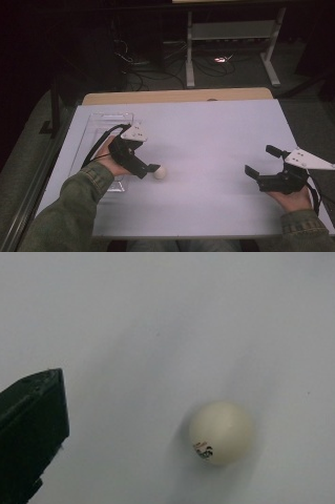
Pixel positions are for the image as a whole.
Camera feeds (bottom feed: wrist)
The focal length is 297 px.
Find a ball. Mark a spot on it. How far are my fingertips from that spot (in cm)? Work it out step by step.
Where the fingertips would meet: at (210, 379), depth ≈ 11.4 cm
Ball: at (221, 432), depth ≈ 17.5 cm
Forward = object depth − fingertip depth = 17.5 − 11.4 = 6.1 cm
Right of the fingertips ≈ 1.2 cm
Down from the fingertips ≈ 3.5 cm
Total distance = √(forward² + right² + down²) = √(6.1² + 1.2² + 3.5²) = 7.1 cm
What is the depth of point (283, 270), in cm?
27.4
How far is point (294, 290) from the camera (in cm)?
26.2
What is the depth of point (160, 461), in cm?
20.7
